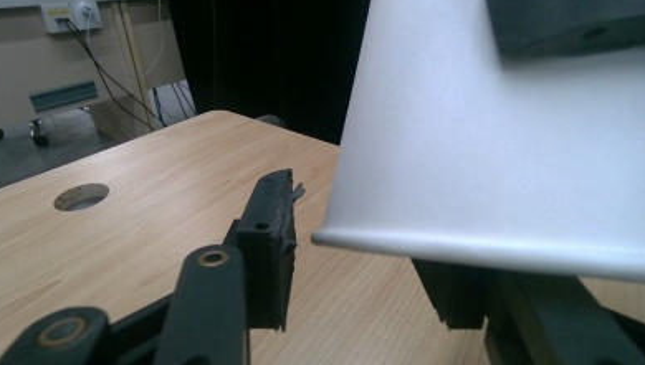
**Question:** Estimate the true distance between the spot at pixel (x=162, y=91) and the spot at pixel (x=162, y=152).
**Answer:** 141.6 centimetres

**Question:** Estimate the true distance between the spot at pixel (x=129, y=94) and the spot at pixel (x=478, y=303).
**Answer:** 165.3 centimetres

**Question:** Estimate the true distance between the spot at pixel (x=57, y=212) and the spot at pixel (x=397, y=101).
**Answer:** 37.2 centimetres

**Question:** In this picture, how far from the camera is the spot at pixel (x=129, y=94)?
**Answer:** 145.3 centimetres

